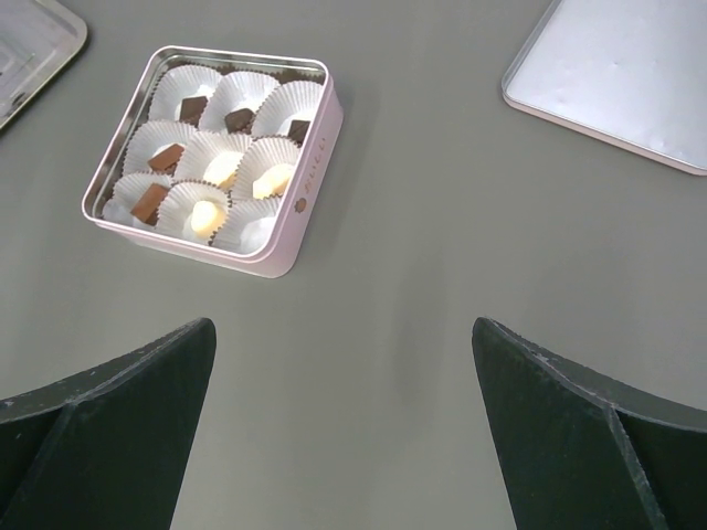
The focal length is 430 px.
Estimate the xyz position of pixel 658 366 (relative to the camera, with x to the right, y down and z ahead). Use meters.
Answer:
(0.208, 0.066, 0.292)

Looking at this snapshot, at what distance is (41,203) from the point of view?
44.7 cm

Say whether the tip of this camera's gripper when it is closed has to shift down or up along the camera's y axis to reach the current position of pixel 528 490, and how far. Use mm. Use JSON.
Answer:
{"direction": "down", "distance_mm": 34}

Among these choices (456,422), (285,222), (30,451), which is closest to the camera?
(30,451)

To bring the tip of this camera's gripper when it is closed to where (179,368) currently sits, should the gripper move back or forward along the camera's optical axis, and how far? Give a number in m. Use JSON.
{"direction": "back", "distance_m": 0.031}

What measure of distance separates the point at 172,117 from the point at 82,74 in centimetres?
17.6

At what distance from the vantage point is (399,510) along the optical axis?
29.7 cm

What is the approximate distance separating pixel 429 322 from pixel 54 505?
0.28 m

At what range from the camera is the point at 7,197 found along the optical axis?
45.9 centimetres

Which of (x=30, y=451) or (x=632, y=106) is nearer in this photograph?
(x=30, y=451)

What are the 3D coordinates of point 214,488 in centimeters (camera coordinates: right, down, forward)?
(-10.6, 16.8, 32.7)

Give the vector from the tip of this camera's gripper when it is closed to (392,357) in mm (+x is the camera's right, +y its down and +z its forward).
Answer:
(34, 47, 180)

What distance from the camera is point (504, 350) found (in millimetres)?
120

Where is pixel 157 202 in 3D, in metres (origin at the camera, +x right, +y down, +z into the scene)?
(-0.177, -0.060, 0.389)

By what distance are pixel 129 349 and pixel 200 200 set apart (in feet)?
0.47

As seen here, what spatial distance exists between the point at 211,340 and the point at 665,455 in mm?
126

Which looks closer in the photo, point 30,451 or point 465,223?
point 30,451

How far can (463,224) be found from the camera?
0.35 metres

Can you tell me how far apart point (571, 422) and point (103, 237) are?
444 millimetres

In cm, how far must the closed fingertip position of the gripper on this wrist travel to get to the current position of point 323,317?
20.3

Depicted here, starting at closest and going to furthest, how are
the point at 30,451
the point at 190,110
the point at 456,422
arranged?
the point at 30,451
the point at 456,422
the point at 190,110

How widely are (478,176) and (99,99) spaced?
1.370 feet

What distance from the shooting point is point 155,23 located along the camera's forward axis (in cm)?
49.6

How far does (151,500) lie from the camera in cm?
10.2

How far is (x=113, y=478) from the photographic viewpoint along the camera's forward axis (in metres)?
0.09

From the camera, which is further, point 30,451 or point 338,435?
point 338,435

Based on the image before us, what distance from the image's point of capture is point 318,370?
0.34 meters
